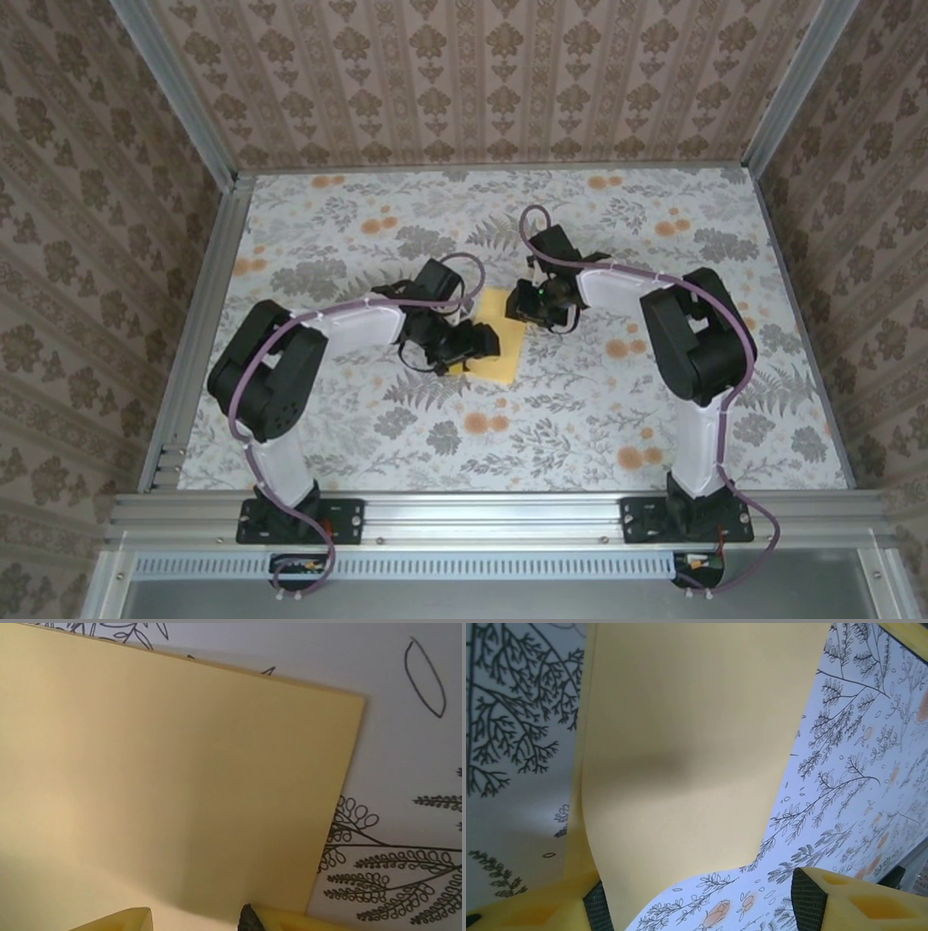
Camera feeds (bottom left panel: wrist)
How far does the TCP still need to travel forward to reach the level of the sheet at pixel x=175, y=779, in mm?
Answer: Around 12 mm forward.
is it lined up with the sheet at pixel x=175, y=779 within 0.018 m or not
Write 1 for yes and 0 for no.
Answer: 0
